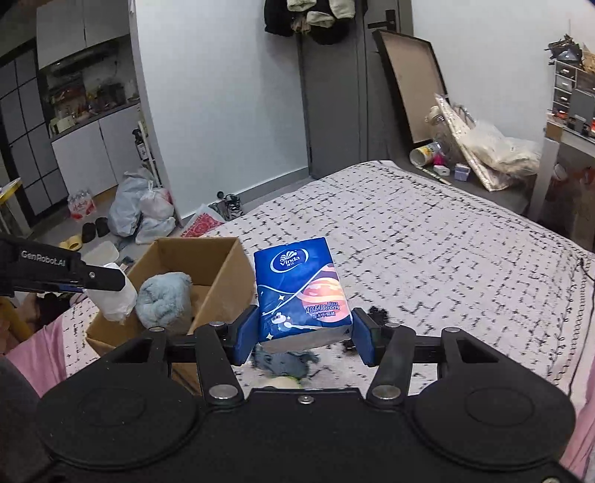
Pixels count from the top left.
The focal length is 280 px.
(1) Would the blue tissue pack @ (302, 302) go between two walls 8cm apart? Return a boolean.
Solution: true
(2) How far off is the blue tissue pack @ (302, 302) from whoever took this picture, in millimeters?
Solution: Depth: 136mm.
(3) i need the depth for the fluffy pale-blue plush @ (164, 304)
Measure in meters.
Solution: It's roughly 0.315m from the lens.
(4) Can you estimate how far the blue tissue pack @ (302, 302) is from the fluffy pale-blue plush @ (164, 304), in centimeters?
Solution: Somewhere around 25.7cm.
